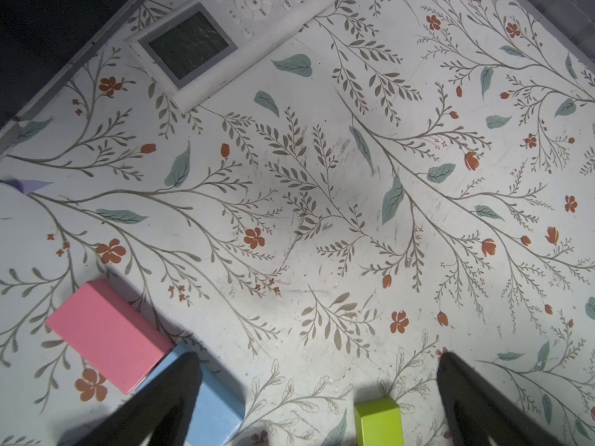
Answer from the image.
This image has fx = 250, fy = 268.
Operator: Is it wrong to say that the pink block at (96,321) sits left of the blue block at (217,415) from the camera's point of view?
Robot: no
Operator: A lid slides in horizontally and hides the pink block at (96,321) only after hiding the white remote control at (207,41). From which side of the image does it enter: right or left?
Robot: right
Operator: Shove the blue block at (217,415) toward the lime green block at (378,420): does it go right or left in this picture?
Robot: right
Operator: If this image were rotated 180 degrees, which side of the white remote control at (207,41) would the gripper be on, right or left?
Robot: left
